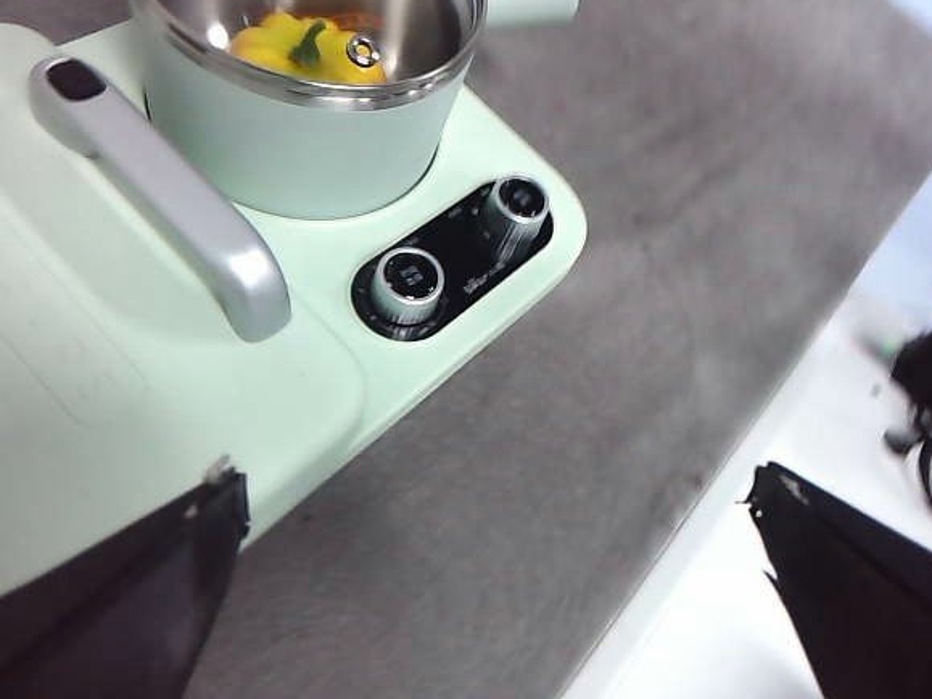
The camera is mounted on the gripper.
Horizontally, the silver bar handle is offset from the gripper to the left.
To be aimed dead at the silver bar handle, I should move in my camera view up.
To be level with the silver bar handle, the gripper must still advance seven inches.
